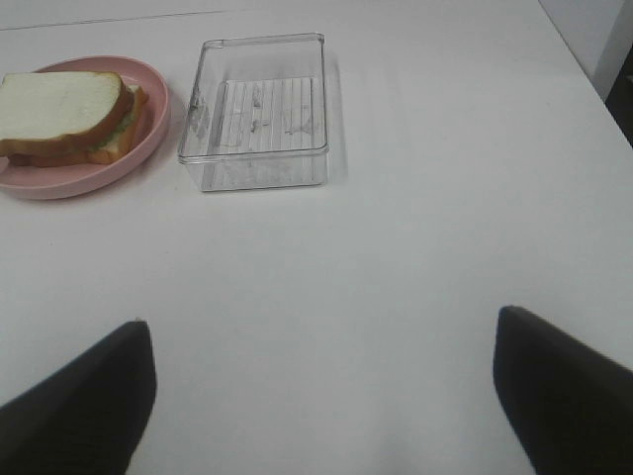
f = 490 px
Question: The tray at column 258, row 109 is how far from the camera?
Answer: 542 mm

Question: Range to the surface at column 40, row 274?
Answer: 423 mm

Question: Camera-to-sandwich at column 67, row 117 range?
Answer: 484 mm

Question: The sandwich at column 67, row 117 and the plate at column 147, row 139: distance?
Answer: 82 mm

